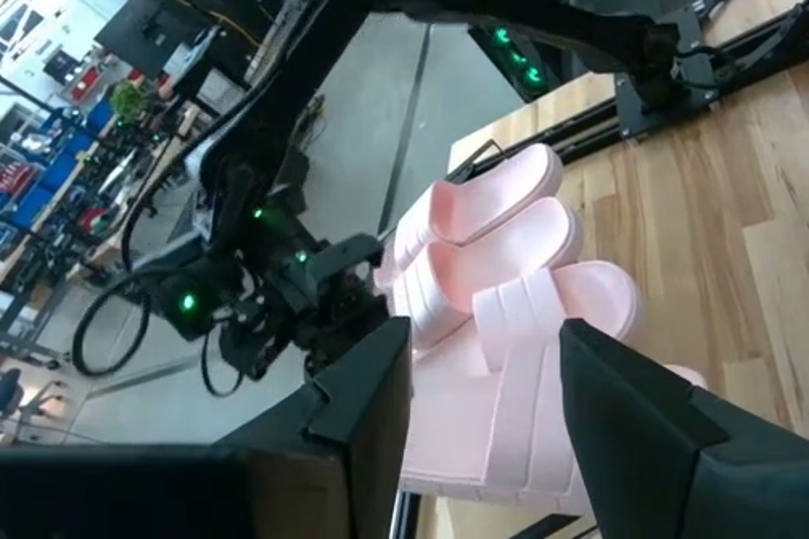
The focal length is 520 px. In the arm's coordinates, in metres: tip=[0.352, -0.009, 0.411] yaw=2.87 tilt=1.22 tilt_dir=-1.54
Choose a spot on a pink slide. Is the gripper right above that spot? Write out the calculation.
Pink slide: at (491, 452)
Spot straight below the gripper: below the image
Gap right in the image ≈ -0.134 m
Gap up in the image ≈ 0.076 m
Image right, in the arm's axes = (cos(yaw), sin(yaw)) = (cos(2.87), sin(2.87)) = (-0.963, 0.268)
Image up, in the arm's axes = (-sin(yaw), cos(yaw)) = (-0.268, -0.963)
Move = gap right × image right + gap up × image up = -0.134 × (-0.963, 0.268) + 0.076 × (-0.268, -0.963) = (0.109, -0.109) m
Target = tip + move = (0.352, -0.009) + (0.109, -0.109) = (0.461, -0.118) m
Length of the move = √(0.109² + (-0.109)²) = 0.154 m
Lined up (within 0.02 m)? 0.154 ≥ 0.02, so no
